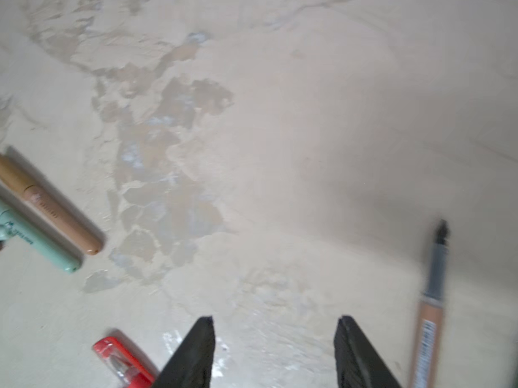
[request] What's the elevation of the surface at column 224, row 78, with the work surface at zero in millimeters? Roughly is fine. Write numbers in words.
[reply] Zero millimetres.
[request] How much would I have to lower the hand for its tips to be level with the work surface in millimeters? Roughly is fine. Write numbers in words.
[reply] Eighty-five millimetres.
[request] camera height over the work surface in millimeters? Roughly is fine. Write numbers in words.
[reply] One hundred eighty-five millimetres.
